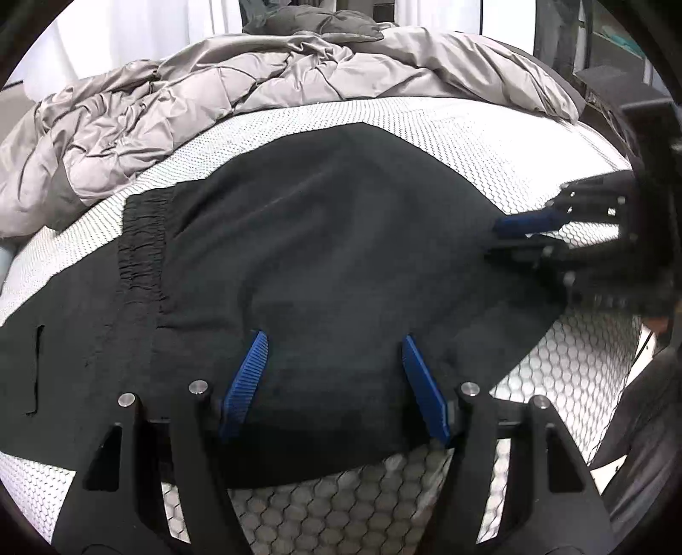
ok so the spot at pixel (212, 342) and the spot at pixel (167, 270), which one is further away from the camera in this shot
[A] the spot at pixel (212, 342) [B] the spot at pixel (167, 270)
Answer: B
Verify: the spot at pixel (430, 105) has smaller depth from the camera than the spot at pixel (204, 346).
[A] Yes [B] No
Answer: B
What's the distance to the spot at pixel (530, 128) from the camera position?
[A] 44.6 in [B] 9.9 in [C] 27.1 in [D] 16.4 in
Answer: D
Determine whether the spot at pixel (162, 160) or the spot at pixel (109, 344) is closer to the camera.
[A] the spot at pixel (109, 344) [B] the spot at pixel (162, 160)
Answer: A
